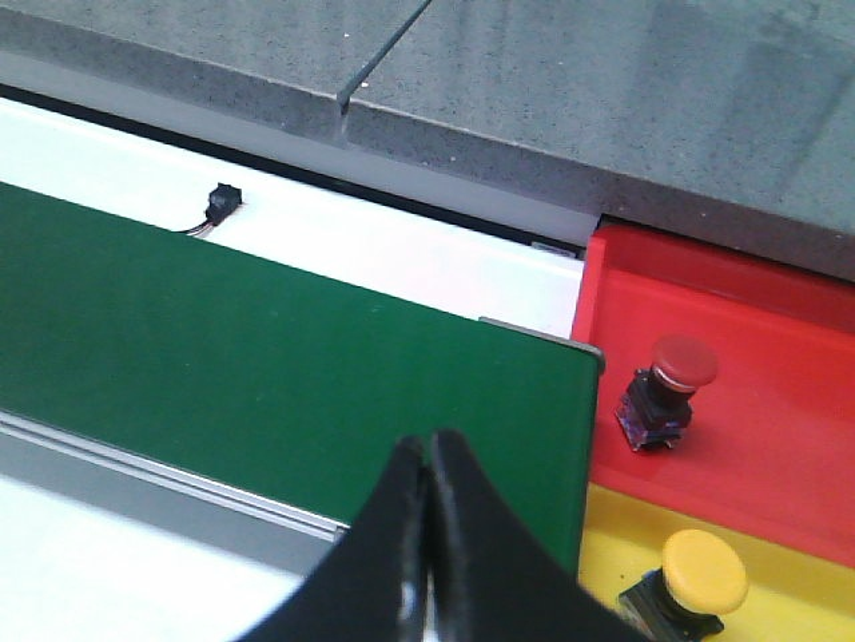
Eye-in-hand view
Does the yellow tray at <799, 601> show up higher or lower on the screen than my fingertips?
Lower.
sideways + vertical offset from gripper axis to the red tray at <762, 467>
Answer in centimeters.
21.5cm to the right and 17.9cm down.
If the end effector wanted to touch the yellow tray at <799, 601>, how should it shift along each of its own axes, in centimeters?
20.6cm to the right, 21.3cm down and 19.2cm forward.
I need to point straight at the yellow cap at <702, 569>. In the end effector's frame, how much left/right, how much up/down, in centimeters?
12.1cm to the right and 14.4cm down.
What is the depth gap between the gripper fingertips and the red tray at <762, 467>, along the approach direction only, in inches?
10.7in.
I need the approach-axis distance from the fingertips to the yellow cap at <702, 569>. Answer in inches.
5.5in.
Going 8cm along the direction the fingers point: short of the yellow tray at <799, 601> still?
Yes.
